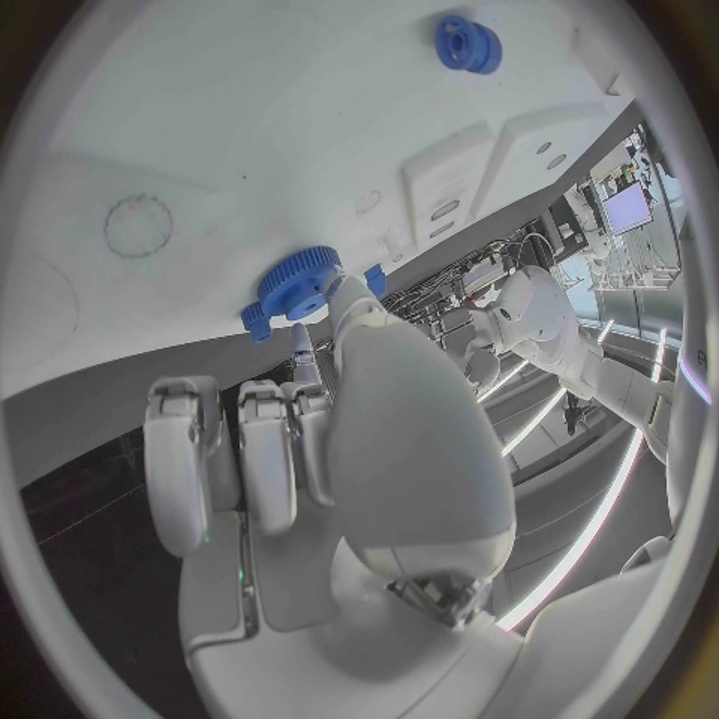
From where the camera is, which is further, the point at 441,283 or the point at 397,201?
the point at 441,283

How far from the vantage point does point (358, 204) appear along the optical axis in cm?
9.5

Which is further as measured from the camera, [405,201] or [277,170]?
[405,201]

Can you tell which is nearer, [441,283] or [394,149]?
[394,149]

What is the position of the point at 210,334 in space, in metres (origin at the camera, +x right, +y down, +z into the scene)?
(-0.113, -0.015, 0.136)

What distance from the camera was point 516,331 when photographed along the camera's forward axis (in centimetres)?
22.1

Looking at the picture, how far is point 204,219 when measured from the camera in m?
0.053

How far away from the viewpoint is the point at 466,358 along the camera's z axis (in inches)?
10.29

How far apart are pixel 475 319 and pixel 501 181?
0.181 meters

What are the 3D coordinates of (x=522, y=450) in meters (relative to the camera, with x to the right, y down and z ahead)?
(2.925, 1.259, 2.608)

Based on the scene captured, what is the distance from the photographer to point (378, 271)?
198 mm

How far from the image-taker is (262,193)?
6.0cm

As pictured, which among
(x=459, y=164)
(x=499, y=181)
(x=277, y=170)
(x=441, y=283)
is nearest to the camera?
(x=277, y=170)

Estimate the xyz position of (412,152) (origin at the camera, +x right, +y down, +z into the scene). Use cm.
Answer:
(2.8, -7.6, 7.1)

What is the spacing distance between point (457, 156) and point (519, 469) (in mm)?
3889

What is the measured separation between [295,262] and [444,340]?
0.244m

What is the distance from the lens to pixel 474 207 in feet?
0.482

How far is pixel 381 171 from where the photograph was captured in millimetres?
78

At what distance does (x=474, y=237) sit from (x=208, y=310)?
1.266 feet

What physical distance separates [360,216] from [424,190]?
39 millimetres

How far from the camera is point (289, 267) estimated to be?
10.4cm

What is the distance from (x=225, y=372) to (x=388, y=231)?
29.6cm

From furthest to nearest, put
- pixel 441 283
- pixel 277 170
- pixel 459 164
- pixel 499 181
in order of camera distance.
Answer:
pixel 441 283
pixel 499 181
pixel 459 164
pixel 277 170
